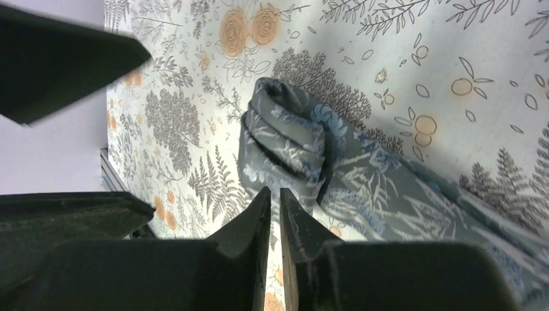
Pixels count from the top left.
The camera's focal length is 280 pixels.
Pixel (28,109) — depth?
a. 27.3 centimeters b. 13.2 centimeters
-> b.
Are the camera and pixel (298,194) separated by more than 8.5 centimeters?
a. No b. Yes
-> b.
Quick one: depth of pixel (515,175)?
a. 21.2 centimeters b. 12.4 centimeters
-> b.
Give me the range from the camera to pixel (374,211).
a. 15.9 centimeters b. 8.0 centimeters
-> a.
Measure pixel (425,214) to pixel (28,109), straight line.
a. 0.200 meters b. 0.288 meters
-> a.
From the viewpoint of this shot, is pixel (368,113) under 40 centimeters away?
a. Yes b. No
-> a.
